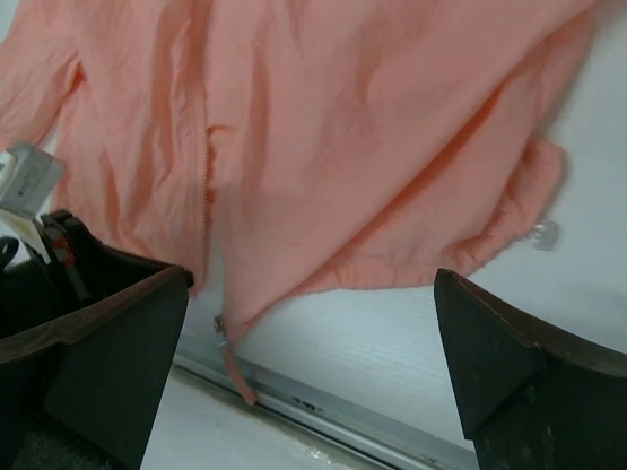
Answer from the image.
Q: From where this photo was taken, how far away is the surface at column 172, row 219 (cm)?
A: About 42.5 cm
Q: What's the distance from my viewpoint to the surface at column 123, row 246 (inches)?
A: About 18.1 in
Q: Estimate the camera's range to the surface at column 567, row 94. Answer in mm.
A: About 251 mm
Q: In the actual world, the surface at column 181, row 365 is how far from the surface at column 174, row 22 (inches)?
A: About 12.8 in
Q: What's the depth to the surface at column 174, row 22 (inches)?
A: About 15.9 in
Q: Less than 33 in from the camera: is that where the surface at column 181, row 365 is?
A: Yes
